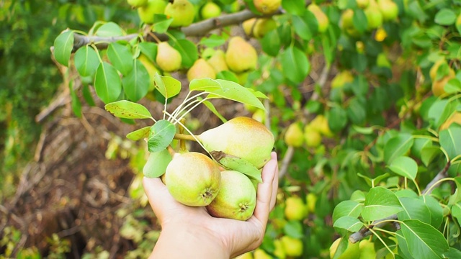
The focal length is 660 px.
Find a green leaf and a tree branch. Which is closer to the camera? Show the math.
Green leaf: at (235, 93), depth: about 69.8 cm
Tree branch: at (186, 31), depth: about 97.9 cm
Depths: 69.8 < 97.9
Closer: green leaf
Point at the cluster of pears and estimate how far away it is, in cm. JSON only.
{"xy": [209, 174], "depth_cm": 67.4}
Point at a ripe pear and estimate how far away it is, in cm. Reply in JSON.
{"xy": [240, 140], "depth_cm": 71.7}
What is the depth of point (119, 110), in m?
0.703
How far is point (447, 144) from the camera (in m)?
0.793
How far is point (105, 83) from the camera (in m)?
0.828
